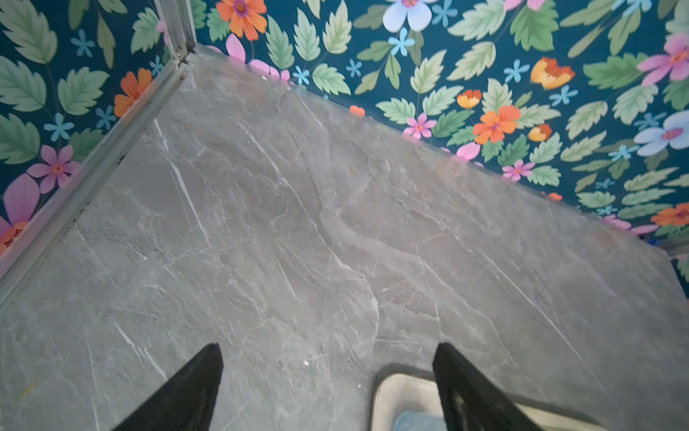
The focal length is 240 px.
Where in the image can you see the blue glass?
(415,425)

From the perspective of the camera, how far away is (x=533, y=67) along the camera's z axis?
1.327 ft

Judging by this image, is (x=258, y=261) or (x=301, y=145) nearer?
(x=258, y=261)

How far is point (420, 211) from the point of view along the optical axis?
1.439ft

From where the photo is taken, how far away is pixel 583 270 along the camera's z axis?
1.682ft

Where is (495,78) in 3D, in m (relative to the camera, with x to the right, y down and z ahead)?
(0.252, -0.214, 0.425)

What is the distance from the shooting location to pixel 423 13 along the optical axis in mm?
369

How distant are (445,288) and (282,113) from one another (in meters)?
0.386

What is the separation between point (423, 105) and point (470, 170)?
0.539 feet

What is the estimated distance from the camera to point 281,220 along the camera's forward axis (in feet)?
1.139

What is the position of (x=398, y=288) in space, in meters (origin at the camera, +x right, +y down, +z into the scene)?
(0.078, 0.102, 0.364)

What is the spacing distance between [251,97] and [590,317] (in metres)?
0.710

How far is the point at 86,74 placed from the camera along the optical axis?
0.308 m

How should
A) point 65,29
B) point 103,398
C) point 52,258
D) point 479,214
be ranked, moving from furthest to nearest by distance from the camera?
point 479,214
point 65,29
point 52,258
point 103,398

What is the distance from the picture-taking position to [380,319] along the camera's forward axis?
337 mm

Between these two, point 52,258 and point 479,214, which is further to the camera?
point 479,214

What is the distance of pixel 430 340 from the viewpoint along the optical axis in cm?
34.9

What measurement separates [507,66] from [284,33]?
371mm
